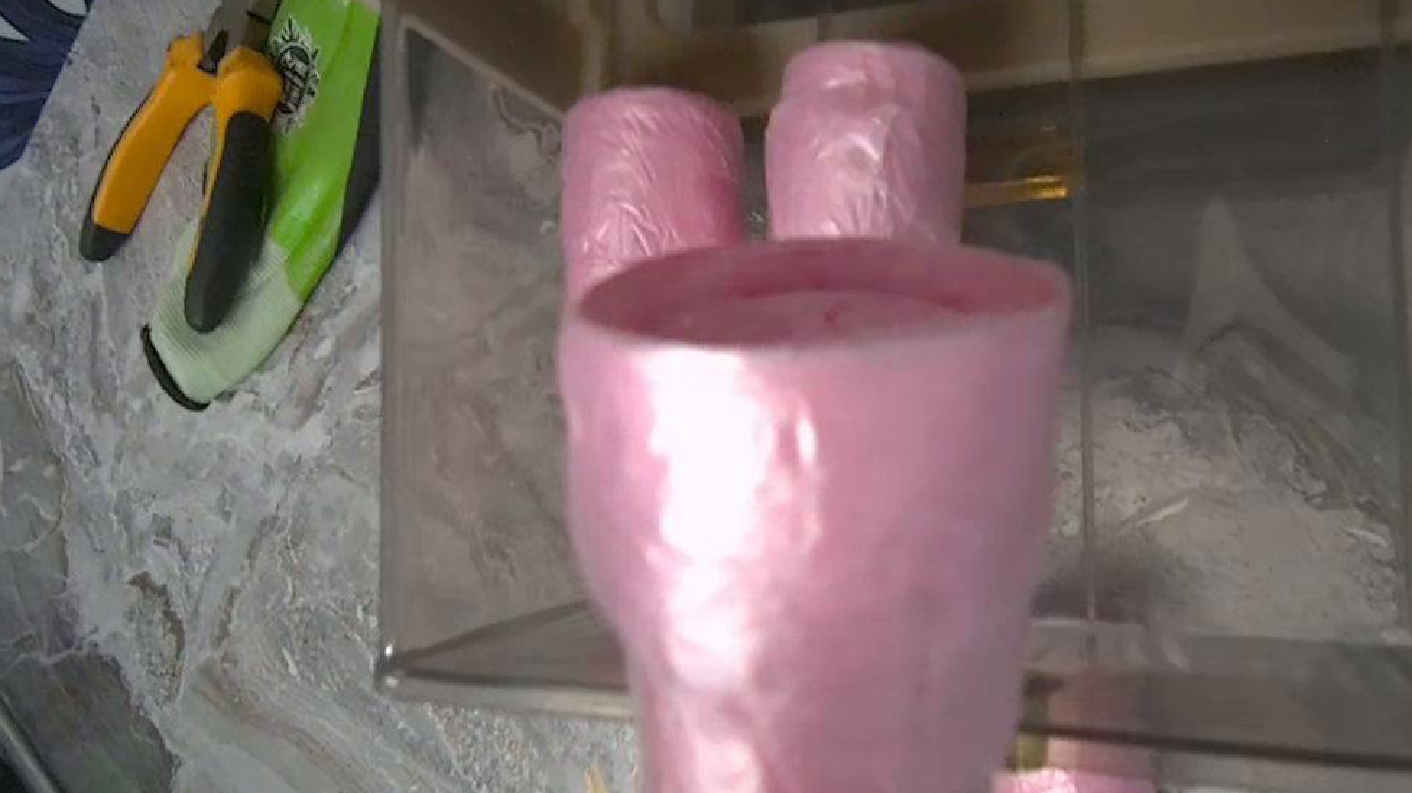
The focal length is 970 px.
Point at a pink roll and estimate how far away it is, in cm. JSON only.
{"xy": [864, 139], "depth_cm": 16.4}
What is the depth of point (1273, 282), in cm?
25.6
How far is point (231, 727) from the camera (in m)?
0.372
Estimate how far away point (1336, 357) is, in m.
0.249
